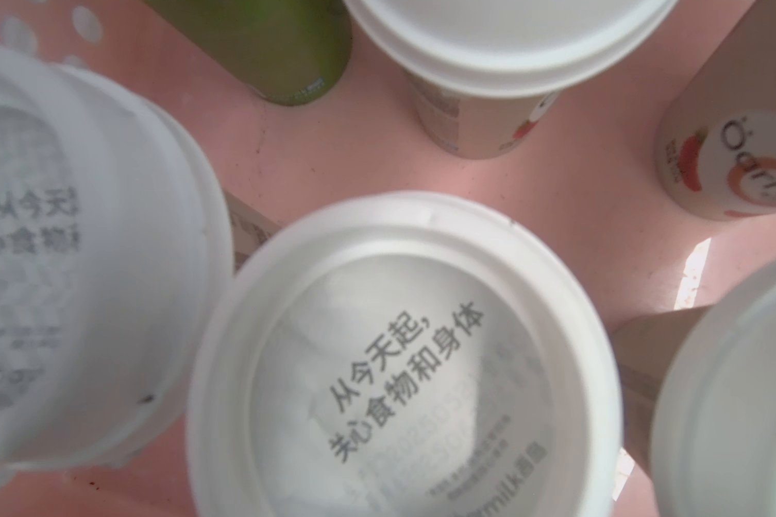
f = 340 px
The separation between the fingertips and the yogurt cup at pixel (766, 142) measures 4.8 in.
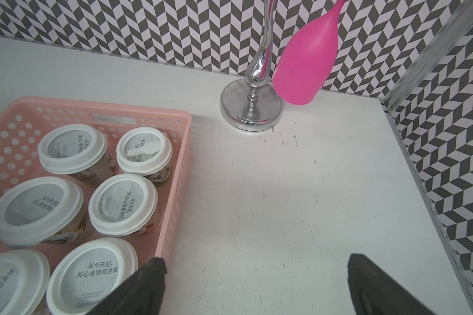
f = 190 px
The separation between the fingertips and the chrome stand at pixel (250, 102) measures 14.8 in.
